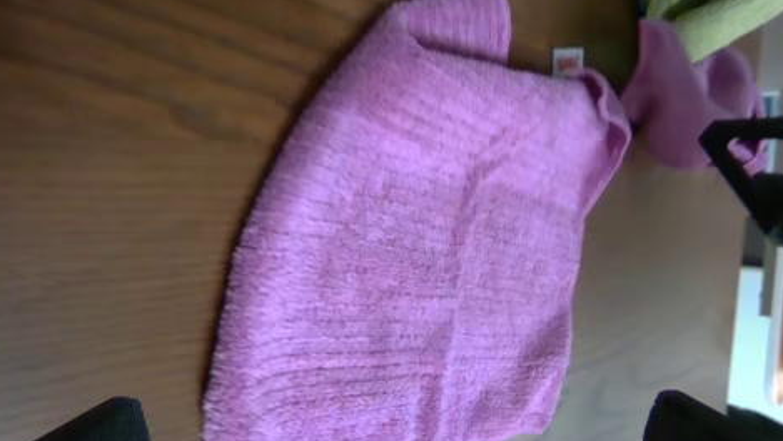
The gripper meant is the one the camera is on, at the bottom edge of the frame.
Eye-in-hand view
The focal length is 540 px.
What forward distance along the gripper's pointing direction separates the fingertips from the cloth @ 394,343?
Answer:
6.2 inches.
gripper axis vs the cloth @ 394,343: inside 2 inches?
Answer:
No.
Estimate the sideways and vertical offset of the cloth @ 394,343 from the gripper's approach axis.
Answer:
0.2 inches right, then 4.2 inches down.
